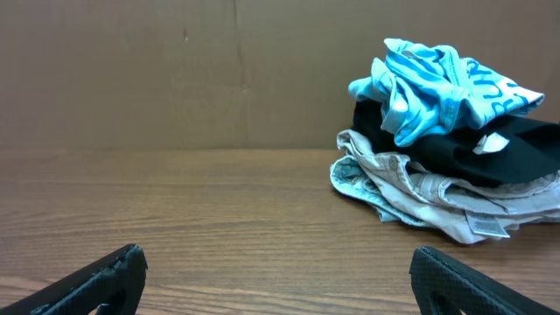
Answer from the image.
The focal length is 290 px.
Please report the left/right offset of the blue garment at pixel (x=440, y=93) from the gripper. In inches, please.
Answer:
7.1 to the right
Given the gripper's current pointing direction, how far ahead of the fingertips is the blue garment at pixel (x=440, y=93)? In inches, please. Number only.
Answer:
9.7
Compute the up-down displacement of the blue garment at pixel (x=440, y=93) from the gripper's pointing axis in the gripper's frame. In inches, please.
Answer:
0.2 up
